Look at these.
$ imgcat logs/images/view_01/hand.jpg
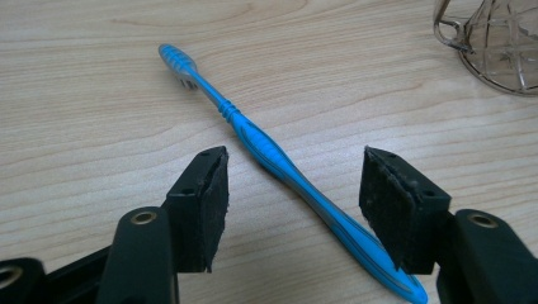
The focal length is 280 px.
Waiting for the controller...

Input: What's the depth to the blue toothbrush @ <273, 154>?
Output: 5.4 inches.
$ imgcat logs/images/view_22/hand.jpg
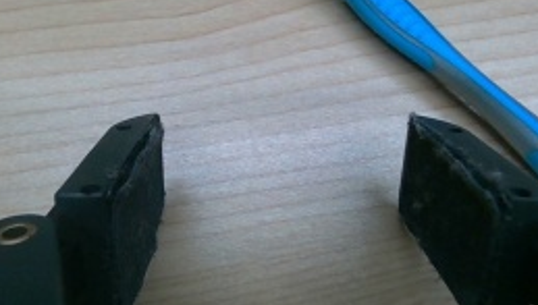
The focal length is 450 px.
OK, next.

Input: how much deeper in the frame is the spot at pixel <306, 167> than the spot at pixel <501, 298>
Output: 1.7 inches.
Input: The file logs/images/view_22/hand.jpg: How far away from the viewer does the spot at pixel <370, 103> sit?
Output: 4.9 inches.
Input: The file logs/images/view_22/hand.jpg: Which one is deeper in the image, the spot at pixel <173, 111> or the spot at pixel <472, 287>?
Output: The spot at pixel <173, 111>.
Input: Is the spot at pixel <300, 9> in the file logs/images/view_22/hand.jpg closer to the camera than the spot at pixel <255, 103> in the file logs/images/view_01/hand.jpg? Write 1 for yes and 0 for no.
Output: 1
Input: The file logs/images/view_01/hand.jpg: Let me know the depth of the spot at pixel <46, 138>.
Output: 5.9 inches.
